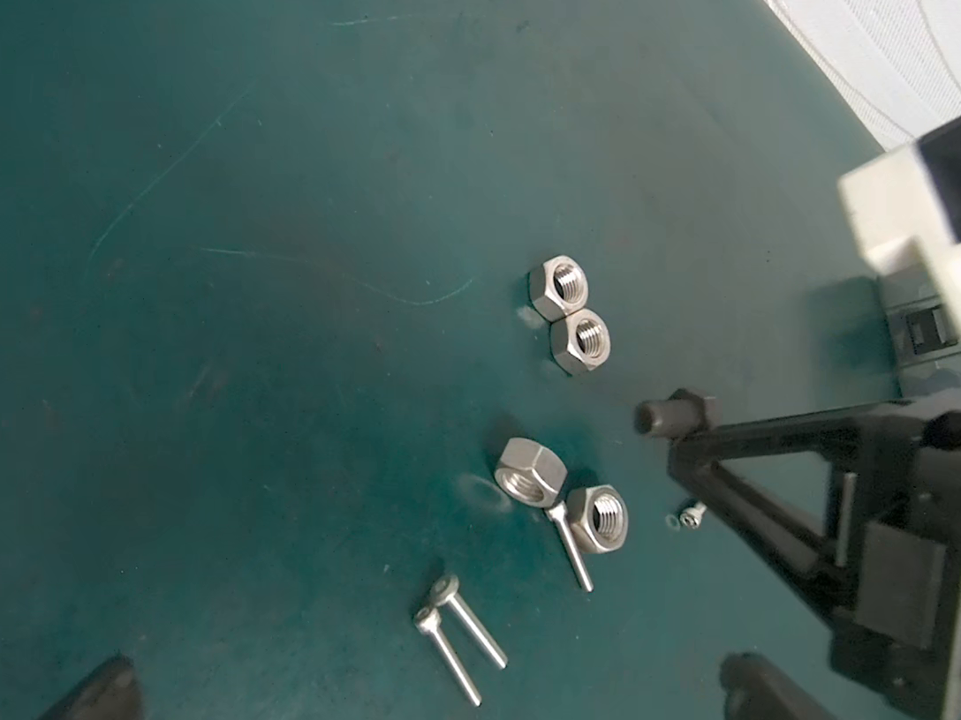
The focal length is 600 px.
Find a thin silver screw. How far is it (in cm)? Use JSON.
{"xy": [442, 596], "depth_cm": 20.0}
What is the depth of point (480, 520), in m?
0.216
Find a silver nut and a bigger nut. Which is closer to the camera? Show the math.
Silver nut: pixel (595, 504), depth ~ 23.0 cm
Bigger nut: pixel (531, 471), depth ~ 20.6 cm
Compare the depths: 20.6 < 23.0
Closer: bigger nut
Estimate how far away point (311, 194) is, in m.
0.212
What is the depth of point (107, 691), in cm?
8.6
